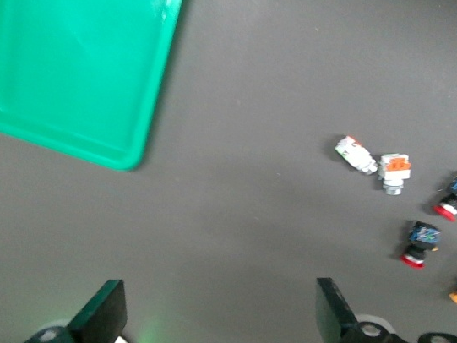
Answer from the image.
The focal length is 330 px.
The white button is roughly 33mm across.
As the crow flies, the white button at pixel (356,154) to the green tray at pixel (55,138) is 458mm.
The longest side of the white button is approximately 74mm.
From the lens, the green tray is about 501mm away.
